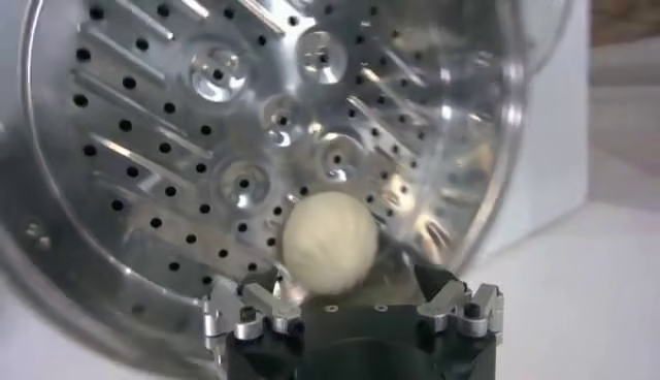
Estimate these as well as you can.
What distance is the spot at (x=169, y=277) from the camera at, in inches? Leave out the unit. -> 8.9
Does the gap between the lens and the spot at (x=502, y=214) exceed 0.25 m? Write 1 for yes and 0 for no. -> 1
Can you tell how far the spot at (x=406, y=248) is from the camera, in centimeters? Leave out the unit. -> 27.5
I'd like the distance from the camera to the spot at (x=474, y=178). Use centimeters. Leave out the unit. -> 25.6
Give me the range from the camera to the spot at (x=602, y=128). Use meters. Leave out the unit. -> 0.898
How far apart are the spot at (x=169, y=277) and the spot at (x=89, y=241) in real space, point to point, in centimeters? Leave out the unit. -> 5.3
